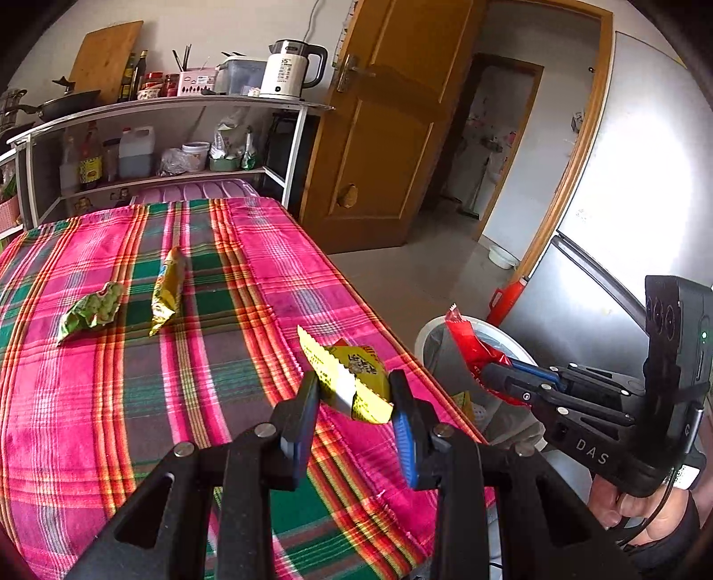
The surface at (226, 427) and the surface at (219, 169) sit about 1.148 m from each other.
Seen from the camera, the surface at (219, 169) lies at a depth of 0.963 m.
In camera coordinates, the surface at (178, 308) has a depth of 0.223 m.
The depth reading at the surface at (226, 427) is 0.156 m.
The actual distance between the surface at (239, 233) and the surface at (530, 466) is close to 0.392 m.
